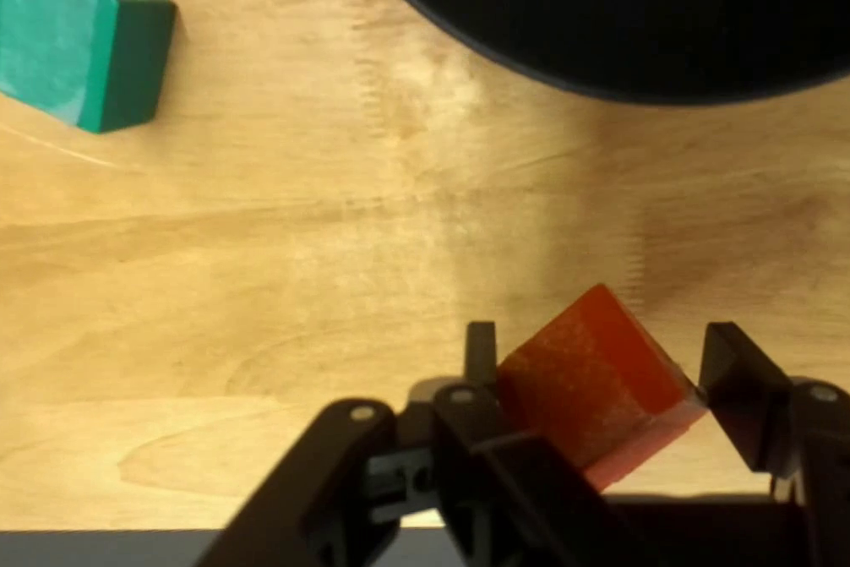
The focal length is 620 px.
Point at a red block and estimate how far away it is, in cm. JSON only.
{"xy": [595, 389], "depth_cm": 13.6}
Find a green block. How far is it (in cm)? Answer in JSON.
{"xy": [73, 53], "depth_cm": 17.0}
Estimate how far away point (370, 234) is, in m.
0.215
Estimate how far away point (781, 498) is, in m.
0.109
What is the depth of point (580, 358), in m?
0.141
